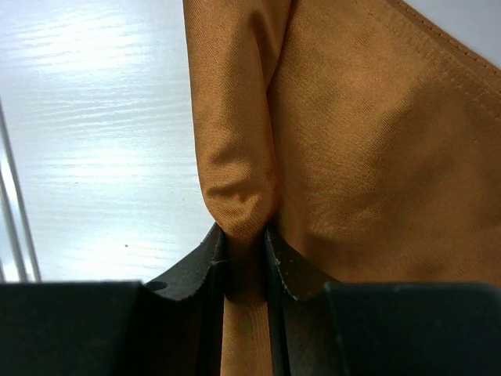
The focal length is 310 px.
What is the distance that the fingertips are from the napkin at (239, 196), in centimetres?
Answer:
2.8 cm
